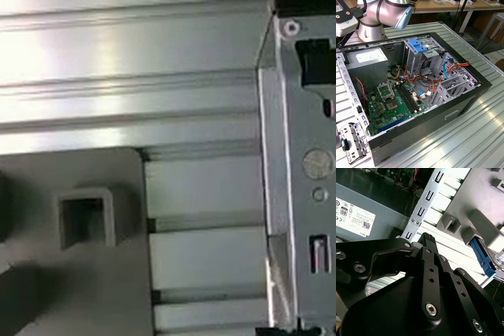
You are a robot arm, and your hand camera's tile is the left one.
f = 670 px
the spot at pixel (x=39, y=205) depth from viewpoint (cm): 37.9
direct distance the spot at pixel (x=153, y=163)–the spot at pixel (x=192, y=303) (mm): 80
